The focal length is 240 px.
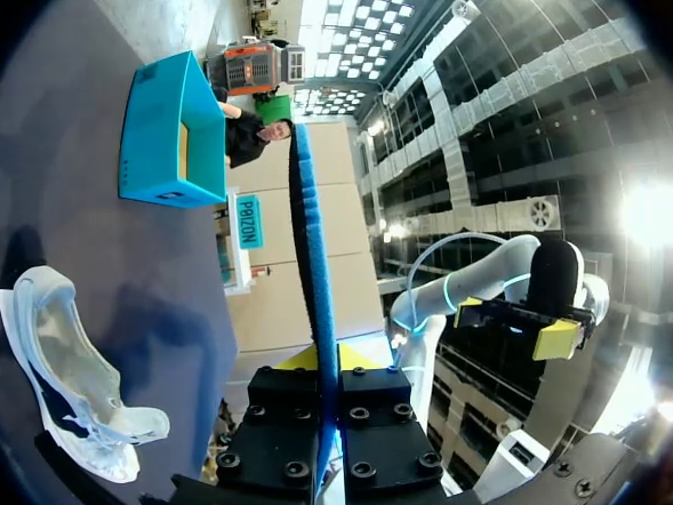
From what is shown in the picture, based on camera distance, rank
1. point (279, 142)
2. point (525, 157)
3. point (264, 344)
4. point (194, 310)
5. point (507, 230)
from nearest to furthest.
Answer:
point (194, 310) → point (264, 344) → point (279, 142) → point (525, 157) → point (507, 230)

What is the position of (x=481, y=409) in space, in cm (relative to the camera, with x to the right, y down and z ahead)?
(321.7, 345.4, 376.1)

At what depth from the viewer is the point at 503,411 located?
321.1 centimetres

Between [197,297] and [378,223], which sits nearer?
[197,297]

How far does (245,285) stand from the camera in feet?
5.79

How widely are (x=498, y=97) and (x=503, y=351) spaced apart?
4574 millimetres

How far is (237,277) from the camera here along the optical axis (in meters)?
1.72

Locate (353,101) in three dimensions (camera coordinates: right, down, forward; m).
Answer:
(0.556, -4.706, 6.450)

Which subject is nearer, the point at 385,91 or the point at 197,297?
the point at 197,297

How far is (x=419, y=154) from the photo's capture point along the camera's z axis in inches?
199.38

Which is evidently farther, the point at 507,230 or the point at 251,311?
the point at 507,230

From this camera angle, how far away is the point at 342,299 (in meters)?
2.32

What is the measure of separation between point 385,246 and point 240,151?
5826 millimetres

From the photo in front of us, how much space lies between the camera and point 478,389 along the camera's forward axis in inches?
157.58

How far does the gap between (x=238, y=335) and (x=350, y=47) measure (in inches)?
252.03

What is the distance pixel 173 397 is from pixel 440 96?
566.6 cm

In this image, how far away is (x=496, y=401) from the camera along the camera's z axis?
3483 millimetres

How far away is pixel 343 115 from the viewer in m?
7.12

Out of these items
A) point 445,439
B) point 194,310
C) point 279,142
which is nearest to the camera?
point 194,310

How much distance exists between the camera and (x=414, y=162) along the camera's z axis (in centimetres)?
530.2

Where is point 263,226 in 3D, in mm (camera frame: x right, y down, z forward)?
(-734, -258, 2343)

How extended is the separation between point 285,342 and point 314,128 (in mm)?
2380

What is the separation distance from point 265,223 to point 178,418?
2138 mm
